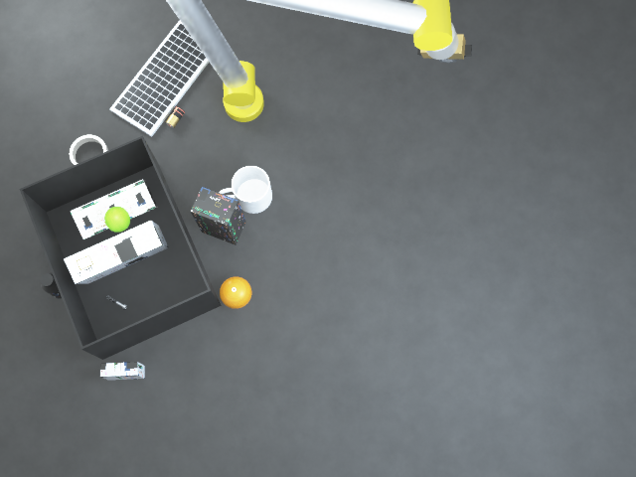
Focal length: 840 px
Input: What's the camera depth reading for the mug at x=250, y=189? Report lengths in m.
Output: 2.06
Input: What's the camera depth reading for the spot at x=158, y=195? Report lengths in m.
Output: 2.06
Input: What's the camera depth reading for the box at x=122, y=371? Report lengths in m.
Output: 1.88
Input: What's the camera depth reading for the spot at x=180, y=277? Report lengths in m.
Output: 2.00
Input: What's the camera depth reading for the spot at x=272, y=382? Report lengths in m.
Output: 1.93
